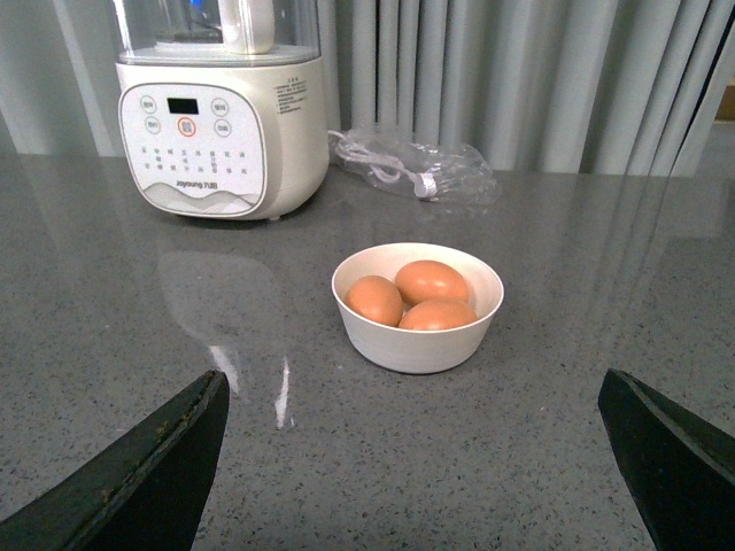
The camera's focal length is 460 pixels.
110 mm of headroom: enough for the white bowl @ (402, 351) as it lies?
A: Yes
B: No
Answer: A
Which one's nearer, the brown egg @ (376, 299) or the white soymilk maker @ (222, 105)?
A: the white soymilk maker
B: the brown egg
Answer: B
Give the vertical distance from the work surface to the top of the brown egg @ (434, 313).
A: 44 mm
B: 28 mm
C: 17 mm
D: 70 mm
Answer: A
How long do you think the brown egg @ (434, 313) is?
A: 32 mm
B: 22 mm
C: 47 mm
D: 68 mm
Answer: C
